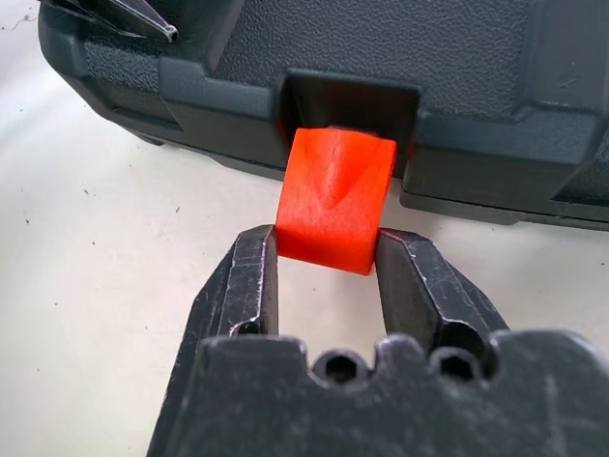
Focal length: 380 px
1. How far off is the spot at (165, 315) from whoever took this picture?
14.0 cm
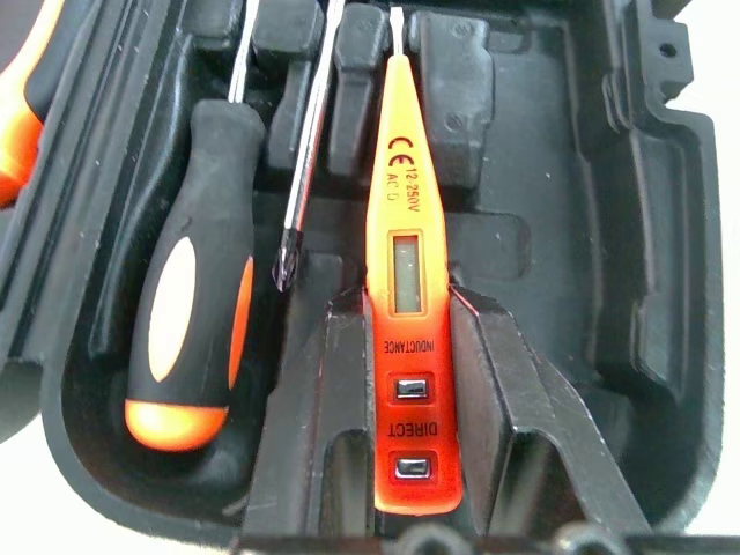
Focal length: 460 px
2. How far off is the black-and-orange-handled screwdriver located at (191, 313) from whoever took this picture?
9.4 cm
